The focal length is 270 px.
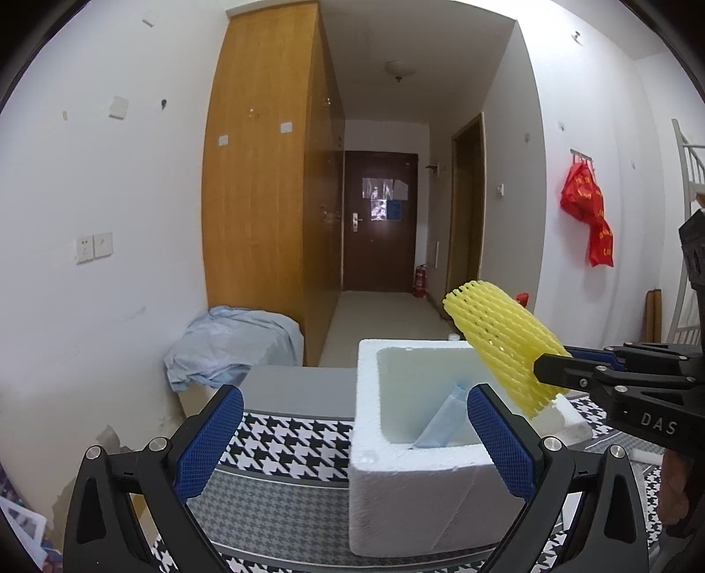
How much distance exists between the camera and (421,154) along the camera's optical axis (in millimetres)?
3352

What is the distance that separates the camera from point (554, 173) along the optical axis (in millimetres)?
1030

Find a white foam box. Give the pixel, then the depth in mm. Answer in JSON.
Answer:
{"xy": [410, 485], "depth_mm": 128}

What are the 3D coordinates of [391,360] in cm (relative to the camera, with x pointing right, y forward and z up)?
(3.8, 27.8, -5.6)

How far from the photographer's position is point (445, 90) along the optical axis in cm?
205.7

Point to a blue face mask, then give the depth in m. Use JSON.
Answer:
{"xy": [444, 418], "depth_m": 0.270}

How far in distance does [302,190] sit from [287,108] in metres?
0.478

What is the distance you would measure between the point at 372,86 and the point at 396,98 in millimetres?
393

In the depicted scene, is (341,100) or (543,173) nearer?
(543,173)

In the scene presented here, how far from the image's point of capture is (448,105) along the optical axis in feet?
7.653

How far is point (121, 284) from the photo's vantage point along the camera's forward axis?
73.3 centimetres

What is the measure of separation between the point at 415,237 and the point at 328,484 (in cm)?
376.1

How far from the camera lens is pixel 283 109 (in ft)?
3.568

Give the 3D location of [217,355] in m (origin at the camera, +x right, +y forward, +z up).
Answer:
(-0.579, 1.024, -0.207)

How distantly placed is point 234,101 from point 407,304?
2908mm

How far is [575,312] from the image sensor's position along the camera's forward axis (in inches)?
49.43

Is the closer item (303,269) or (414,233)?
(303,269)

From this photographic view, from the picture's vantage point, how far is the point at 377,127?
3.258 metres

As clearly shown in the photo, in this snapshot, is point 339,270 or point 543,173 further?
point 339,270
